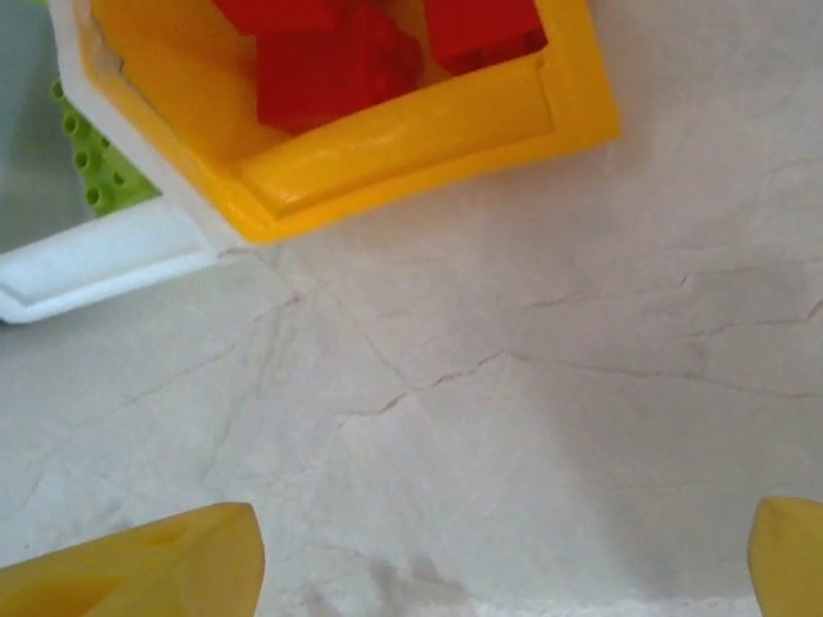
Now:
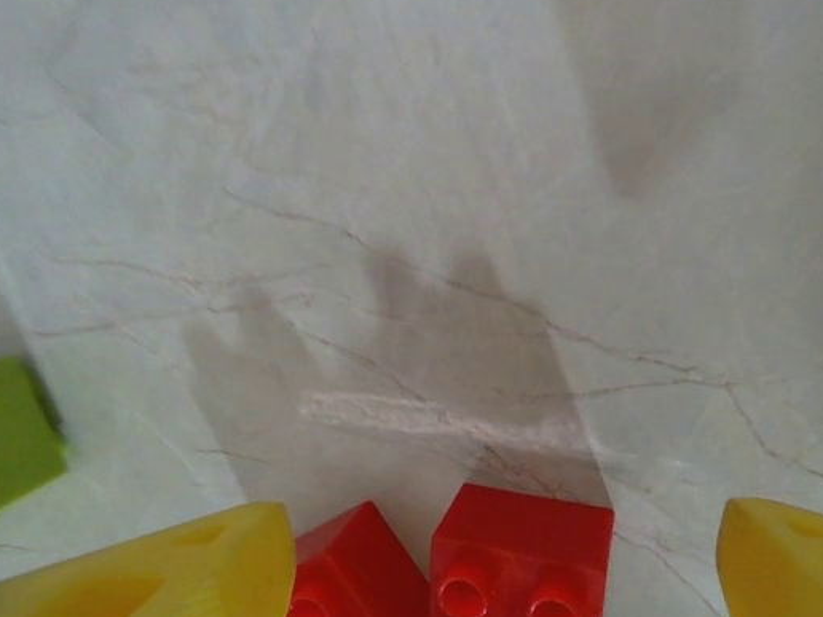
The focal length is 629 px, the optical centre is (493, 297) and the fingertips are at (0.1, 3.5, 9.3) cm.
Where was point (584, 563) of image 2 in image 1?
out of view
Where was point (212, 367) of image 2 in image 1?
out of view
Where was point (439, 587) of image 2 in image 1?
out of view
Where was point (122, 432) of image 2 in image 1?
out of view
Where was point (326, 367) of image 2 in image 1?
out of view
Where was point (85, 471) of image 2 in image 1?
out of view
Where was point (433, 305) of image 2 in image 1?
[407, 589]
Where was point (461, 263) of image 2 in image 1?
[417, 564]
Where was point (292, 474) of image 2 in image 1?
out of view
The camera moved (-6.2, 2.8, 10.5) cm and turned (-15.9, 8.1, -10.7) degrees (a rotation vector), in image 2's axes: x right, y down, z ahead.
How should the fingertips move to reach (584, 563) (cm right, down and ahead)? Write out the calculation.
Match in image 1: out of view, so can't triangulate
Depth by eye ≈ 10.7 cm
Right of the camera = (x − centre x) × depth ÷ focal length = (584 − 493) × 10.7 ÷ 629 = 1.5 cm
Down from the camera = (y − centre y) × depth ÷ focal length = (563 − 297) × 10.7 ÷ 629 = 4.5 cm
Offset = (right, down, depth) − fingertips = (1.5, 4.5, 10.7) − (0.1, 3.5, 9.3) = (1.4, 1.0, 1.4) cm
Would the fingertips close on that exact spot? maybe
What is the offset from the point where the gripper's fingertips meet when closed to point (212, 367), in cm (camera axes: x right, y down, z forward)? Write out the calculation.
Match in image 1: out of view, so can't triangulate
Depth by eye ≈ 13.9 cm
Right of the camera = (x − centre x) × depth ÷ focal length = (212 − 493) × 13.9 ÷ 629 = -6.2 cm
Down from the camera = (y − centre y) × depth ÷ focal length = (367 − 297) × 13.9 ÷ 629 = 1.5 cm
Offset = (right, down, depth) − fingertips = (-6.2, 1.5, 13.9) − (0.1, 3.5, 9.3) = (-6.3, -2.0, 4.6) cm
Would the fingertips close on that exact spot? no
